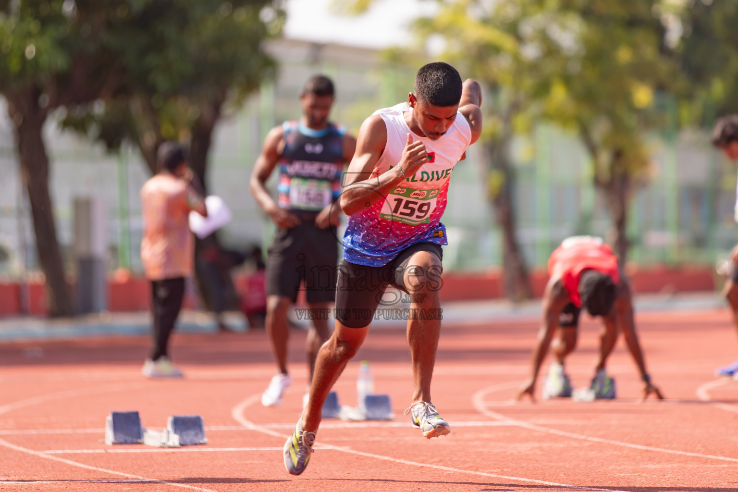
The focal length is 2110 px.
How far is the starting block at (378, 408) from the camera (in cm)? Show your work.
Edge pixels: (364, 413), (393, 413)
Actual size ≈ 20.4 cm
Size in the image = 393 - 364 = 29 px
Distance from the camera = focal length × actual size / size in the image = 2110 × 20.4 / 29 = 1484.3 cm
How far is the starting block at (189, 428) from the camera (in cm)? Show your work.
Edge pixels: (167, 427), (203, 427)
Actual size ≈ 21.7 cm
Size in the image = 203 - 167 = 36 px
Distance from the camera = focal length × actual size / size in the image = 2110 × 21.7 / 36 = 1271.9 cm
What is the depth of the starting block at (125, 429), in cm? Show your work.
Edge pixels: (105, 427), (141, 427)
Actual size ≈ 21.7 cm
Size in the image = 141 - 105 = 36 px
Distance from the camera = focal length × actual size / size in the image = 2110 × 21.7 / 36 = 1271.9 cm
